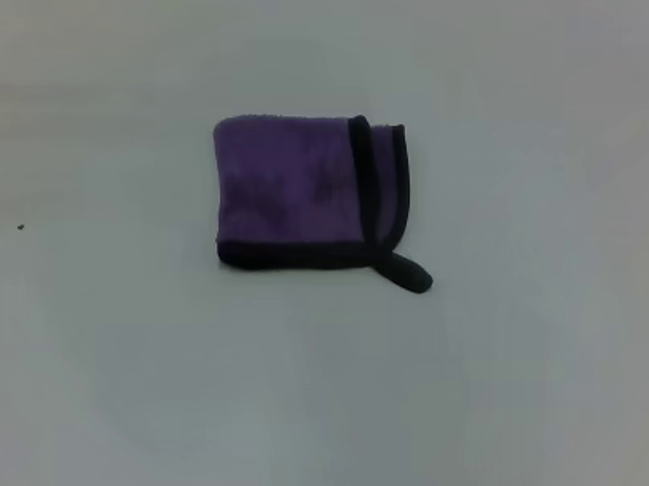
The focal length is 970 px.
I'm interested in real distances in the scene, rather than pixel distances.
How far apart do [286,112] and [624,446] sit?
298 mm

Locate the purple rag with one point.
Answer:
(306,192)

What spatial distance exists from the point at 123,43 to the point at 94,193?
0.14m

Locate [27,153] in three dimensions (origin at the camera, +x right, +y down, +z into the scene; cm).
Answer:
(-19.1, -5.8, 62.1)

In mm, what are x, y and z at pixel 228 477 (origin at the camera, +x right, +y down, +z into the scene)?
(-49, 122, 495)

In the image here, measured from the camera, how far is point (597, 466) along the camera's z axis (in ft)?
1.68

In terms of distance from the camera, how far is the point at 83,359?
53.1cm

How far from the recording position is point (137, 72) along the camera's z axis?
66.9 cm

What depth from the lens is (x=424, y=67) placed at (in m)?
0.68

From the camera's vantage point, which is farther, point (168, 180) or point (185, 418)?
point (168, 180)

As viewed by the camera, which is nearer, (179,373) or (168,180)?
(179,373)

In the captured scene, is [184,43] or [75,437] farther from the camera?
[184,43]

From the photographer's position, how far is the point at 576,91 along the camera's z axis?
0.68m

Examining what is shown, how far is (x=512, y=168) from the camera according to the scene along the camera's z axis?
632mm

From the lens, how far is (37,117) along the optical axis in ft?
2.10

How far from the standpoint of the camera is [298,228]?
0.58 m

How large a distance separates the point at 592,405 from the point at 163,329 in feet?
0.78

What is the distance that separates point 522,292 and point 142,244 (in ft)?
0.74
